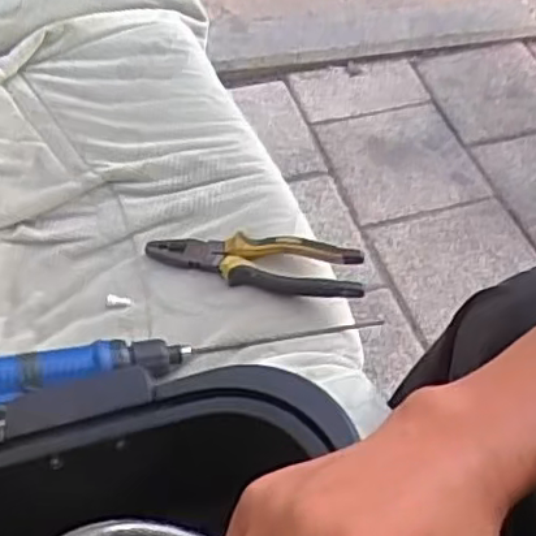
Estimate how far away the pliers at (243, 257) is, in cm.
70.7
